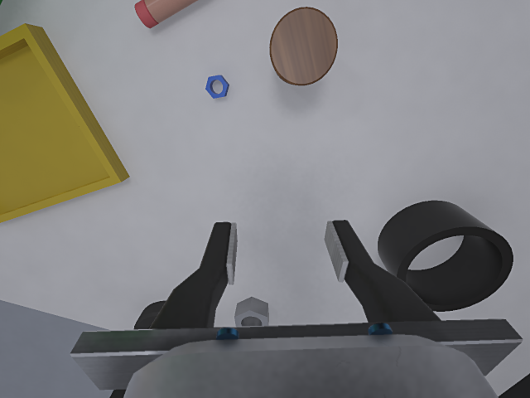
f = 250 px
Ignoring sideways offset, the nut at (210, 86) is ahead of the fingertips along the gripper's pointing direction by 138 mm.
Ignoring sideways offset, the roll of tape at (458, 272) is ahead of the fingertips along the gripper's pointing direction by 80 mm.
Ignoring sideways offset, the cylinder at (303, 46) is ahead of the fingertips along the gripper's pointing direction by 81 mm.
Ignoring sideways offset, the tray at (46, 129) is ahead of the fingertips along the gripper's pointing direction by 149 mm.
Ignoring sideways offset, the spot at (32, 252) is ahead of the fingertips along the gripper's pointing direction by 138 mm.
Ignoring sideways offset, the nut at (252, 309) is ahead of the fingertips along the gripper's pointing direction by 89 mm.
